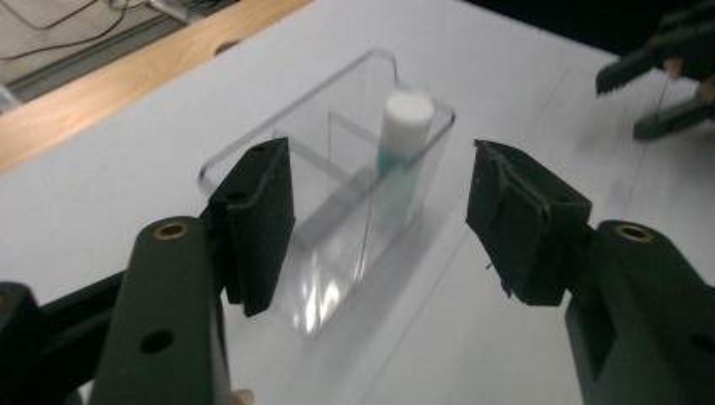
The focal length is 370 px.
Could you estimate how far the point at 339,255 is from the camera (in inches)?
7.93

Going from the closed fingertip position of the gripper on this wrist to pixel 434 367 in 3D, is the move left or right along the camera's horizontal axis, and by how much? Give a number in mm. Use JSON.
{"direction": "right", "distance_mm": 38}

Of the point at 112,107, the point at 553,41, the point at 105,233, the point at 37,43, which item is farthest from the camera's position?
the point at 37,43

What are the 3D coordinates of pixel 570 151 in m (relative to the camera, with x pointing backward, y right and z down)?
(-0.321, 0.188, -0.046)

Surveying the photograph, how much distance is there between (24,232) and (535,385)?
0.33 m

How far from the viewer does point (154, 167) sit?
27.8 centimetres

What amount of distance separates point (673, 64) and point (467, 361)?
296mm

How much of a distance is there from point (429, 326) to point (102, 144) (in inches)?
11.09

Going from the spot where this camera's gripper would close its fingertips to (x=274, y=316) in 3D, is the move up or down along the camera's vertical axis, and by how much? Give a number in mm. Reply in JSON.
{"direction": "down", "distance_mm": 72}

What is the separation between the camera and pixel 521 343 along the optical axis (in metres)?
0.22

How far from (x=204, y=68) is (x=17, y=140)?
0.17 m

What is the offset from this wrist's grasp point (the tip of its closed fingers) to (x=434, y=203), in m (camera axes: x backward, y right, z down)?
(-0.167, 0.052, 0.005)

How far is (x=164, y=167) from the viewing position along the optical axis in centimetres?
27.8

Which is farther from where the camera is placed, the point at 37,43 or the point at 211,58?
the point at 37,43

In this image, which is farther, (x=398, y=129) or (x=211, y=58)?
(x=211, y=58)

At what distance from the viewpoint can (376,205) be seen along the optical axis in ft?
0.59

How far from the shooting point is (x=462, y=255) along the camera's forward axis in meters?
0.25

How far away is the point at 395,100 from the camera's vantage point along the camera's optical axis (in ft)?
0.69

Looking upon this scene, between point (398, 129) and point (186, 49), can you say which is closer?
point (398, 129)

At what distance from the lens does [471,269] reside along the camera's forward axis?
244mm

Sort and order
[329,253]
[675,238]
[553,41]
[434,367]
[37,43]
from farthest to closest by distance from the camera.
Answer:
[37,43] → [553,41] → [675,238] → [434,367] → [329,253]

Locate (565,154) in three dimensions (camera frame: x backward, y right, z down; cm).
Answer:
(-31.8, 18.2, -4.2)

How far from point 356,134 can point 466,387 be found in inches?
6.28

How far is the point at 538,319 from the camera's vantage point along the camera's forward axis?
226 mm

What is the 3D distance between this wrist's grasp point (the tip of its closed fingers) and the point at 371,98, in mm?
145

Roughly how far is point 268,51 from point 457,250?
278 mm

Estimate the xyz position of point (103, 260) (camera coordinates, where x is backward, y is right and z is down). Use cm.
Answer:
(-23.1, -16.2, 3.7)
